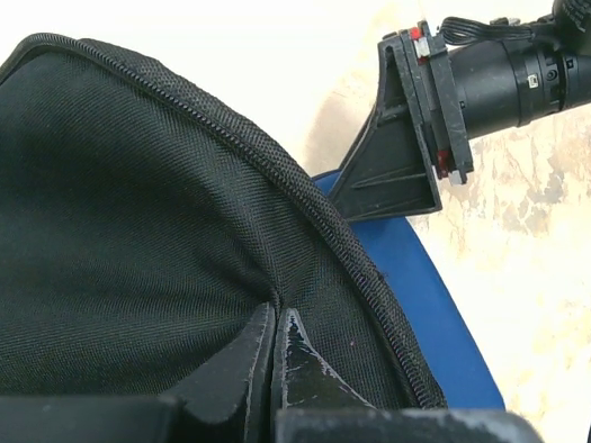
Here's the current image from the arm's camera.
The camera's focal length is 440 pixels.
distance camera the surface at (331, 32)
It's 40.6 cm away.
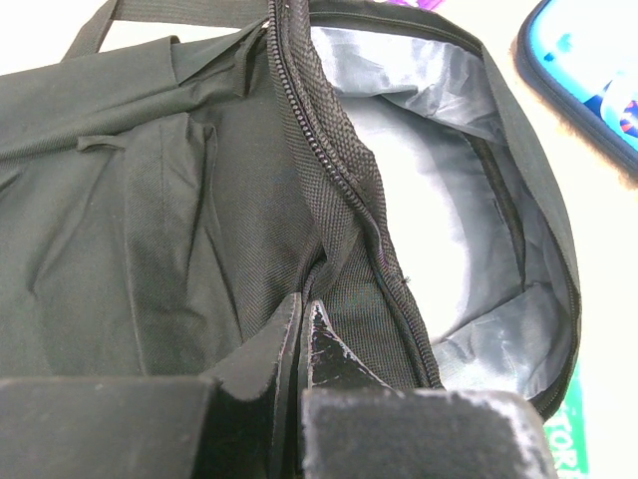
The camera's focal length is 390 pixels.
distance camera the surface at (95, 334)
It's 25.2 cm away.
